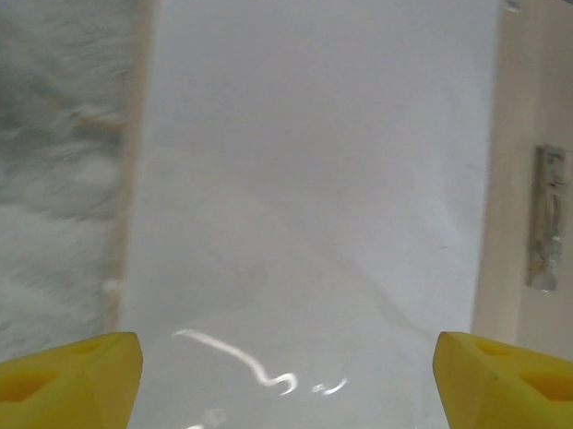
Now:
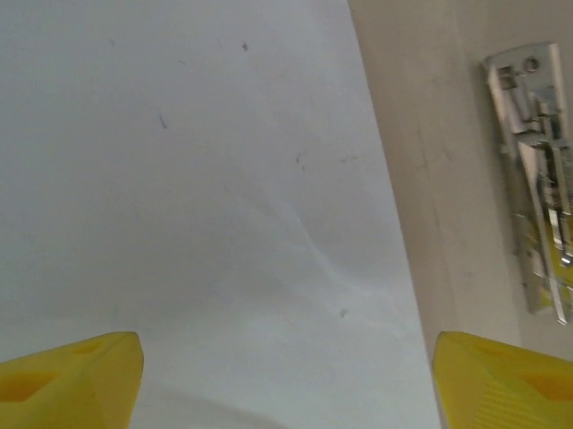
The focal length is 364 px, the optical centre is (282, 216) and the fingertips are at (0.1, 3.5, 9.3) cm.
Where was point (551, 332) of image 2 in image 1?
[538, 297]
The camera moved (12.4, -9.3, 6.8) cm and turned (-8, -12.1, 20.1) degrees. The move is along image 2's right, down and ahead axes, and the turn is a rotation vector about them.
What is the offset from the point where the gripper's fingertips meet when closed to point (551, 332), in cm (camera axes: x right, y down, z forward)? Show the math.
Same point in image 1: (538, 297)
Lens distortion: small
With the camera's turn undone = (538, 297) rotated by (8, 12.1, -20.1) degrees = (679, 131)
Shift in y = 131 − 332 = -201 px
Pixels from centre = 131 − 216 = -85 px
Depth = (focal length × move down − pixels from centre × move ahead) ÷ shift = (364 × (-9.3) − (-85) × 6.8) ÷ (-201) = (-3385.2 − (-578)) ÷ (-201) = -2807.2 ÷ (-201) = 14.0 cm
Right of the camera ≈ 10.5 cm
Down from the camera ≈ 4.6 cm
Offset = (right, down, depth) − fingertips = (10.5, 4.6, 14.0) − (0.1, 3.5, 9.3) = (10.4, 1.1, 4.7) cm
Between the fingers? no
